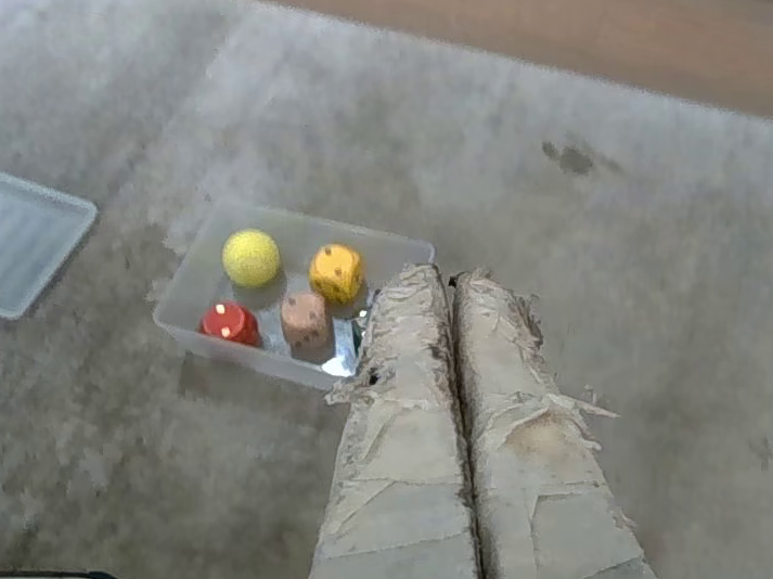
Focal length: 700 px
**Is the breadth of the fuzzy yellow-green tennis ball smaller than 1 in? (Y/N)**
N

